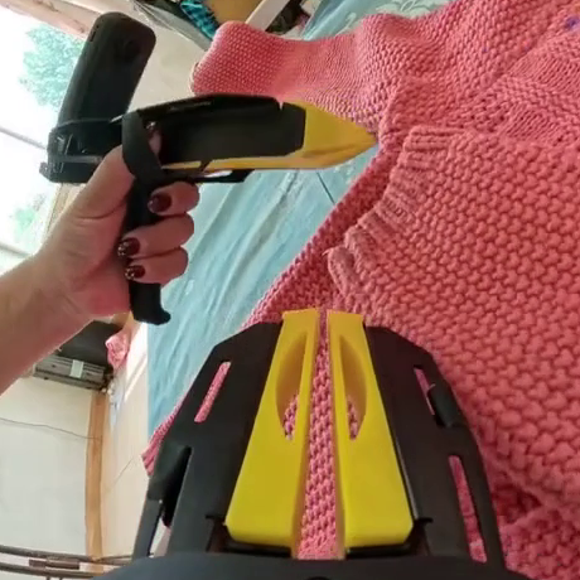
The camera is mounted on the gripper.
(1) need distance point (481, 49) to point (453, 324)
In millimetres, please. Number only.
Solution: 186
(2) Tell me how far into the scene point (204, 431) sits, measured from the camera. In millimetres, please. Number only.
Solution: 76
(3) Given point (453, 324) and point (406, 146), return the one farther from the camera.
Solution: point (406, 146)
(4) Say the depth of point (465, 212). In millimetres, please. Number only.
Solution: 154
